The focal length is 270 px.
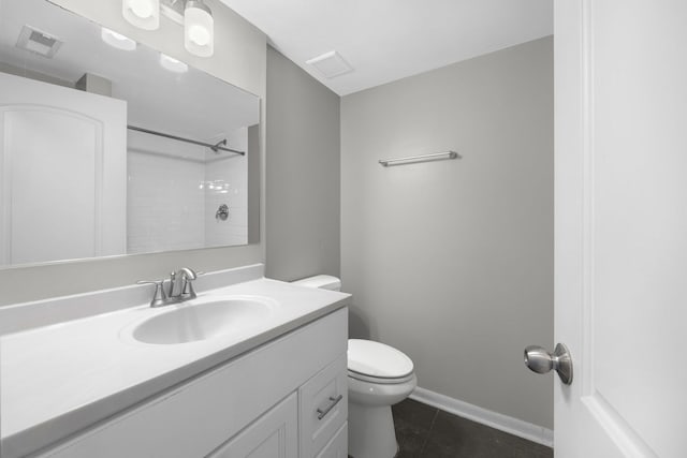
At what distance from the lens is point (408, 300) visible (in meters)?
1.89

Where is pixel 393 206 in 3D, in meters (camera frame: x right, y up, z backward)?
(0.36, 0.16, -1.92)

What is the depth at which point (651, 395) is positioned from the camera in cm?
30

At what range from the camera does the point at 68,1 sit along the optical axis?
0.85 metres

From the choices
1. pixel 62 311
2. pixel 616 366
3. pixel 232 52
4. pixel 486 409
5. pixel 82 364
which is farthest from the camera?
pixel 486 409

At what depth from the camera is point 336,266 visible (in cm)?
212

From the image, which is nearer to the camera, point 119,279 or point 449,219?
point 119,279

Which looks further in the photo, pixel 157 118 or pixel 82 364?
pixel 157 118

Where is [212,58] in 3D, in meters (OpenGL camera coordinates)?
(-0.60, 0.77, -1.23)

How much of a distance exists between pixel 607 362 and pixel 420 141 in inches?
64.4

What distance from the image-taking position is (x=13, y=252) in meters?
0.75

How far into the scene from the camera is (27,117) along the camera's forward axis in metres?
0.77

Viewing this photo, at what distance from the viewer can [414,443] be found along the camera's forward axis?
147cm

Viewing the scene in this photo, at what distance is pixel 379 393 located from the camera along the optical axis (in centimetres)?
126

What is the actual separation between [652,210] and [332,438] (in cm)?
114

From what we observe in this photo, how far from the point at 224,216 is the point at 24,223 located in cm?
63

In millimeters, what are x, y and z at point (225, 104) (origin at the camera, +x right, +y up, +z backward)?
(-564, 598, -1296)

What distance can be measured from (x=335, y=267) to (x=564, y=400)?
1.66 metres

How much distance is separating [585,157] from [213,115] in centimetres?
134

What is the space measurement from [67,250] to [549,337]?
84.1 inches

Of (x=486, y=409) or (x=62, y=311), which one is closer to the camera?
(x=62, y=311)

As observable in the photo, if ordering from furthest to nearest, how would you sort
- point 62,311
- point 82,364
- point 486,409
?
point 486,409
point 62,311
point 82,364

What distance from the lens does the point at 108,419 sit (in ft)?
1.55
